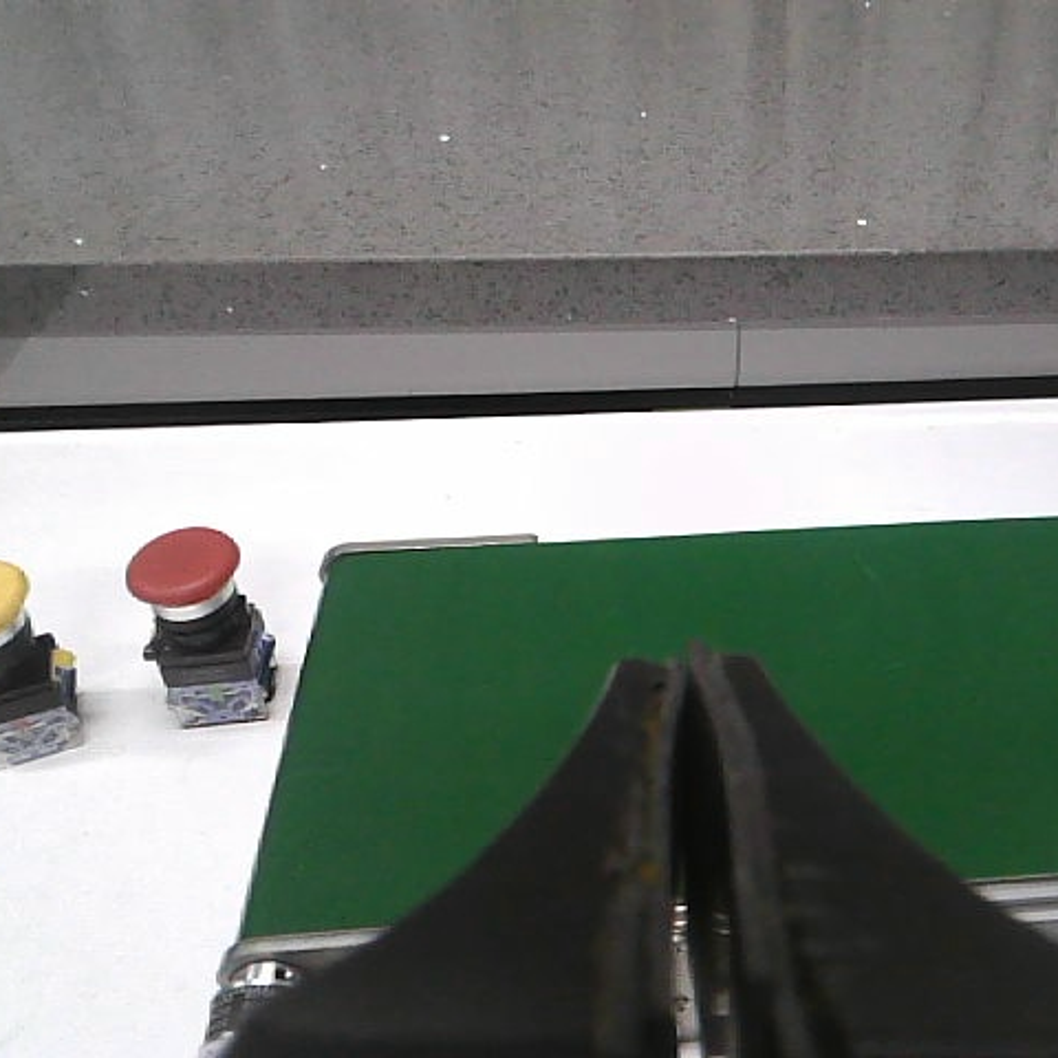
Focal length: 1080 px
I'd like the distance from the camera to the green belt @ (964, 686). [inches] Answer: approximately 13.9 inches
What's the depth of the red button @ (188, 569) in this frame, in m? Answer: approximately 0.390 metres
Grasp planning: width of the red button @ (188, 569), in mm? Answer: approximately 38 millimetres
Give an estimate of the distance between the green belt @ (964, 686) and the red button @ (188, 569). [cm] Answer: approximately 27.4 centimetres
